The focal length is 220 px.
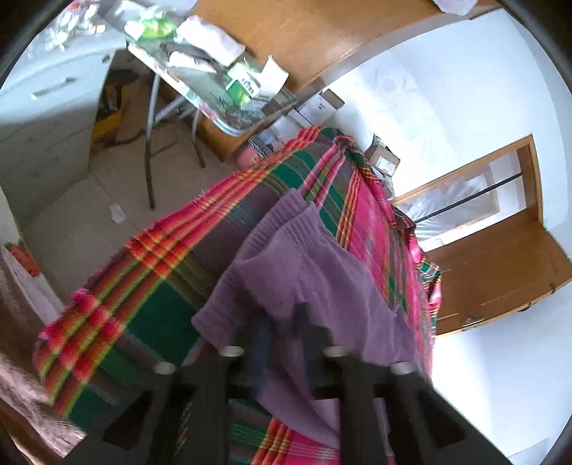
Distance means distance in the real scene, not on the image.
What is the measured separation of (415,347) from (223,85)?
756 millimetres

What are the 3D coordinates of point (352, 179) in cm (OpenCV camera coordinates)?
(14.6, -15.2, 43.0)

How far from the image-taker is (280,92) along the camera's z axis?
710 millimetres

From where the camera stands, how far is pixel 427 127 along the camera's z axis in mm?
1123

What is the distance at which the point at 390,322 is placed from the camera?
287mm

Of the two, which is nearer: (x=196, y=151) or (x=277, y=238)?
(x=277, y=238)

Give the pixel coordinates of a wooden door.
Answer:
(500, 272)

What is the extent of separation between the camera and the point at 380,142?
128.7 centimetres

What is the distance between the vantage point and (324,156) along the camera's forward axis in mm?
358

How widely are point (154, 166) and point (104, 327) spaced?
1.017 metres

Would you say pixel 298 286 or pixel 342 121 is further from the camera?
pixel 342 121

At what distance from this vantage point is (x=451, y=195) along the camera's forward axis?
5.007 feet

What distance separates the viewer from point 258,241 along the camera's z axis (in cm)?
15.6

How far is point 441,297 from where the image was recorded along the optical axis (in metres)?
1.445

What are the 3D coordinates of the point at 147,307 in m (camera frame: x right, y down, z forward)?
(-0.076, 0.032, 0.103)

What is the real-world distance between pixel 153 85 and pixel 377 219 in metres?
0.777

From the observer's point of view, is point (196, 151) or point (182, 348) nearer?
point (182, 348)

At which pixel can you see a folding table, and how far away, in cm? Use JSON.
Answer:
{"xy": [215, 89], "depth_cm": 41.9}

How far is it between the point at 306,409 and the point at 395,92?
1700mm
